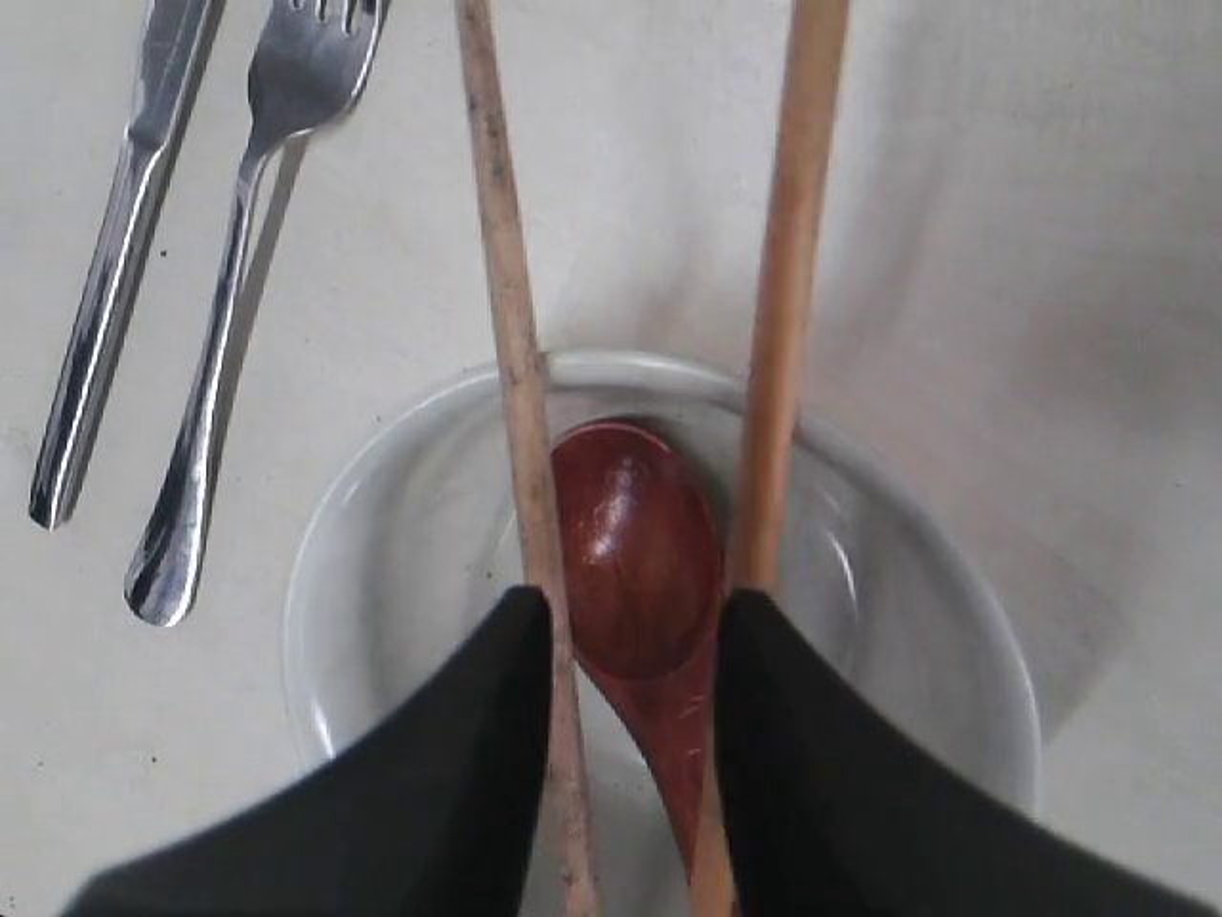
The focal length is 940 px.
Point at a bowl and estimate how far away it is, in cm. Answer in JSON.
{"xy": [409, 554], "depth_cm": 18.8}
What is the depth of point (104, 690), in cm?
27.1
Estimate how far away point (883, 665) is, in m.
0.184
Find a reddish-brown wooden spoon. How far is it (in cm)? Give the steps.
Pixel: (638, 530)
Endpoints: (627, 421), (672, 827)
Apparent size = √((672 - 627)² + (827 - 421)²) = 408 px
True size ≈ 7.5 cm
Distance from the camera = focal length × true size / apparent size = 940 × 7.5 / 408 = 17.3 cm
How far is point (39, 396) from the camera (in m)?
0.250
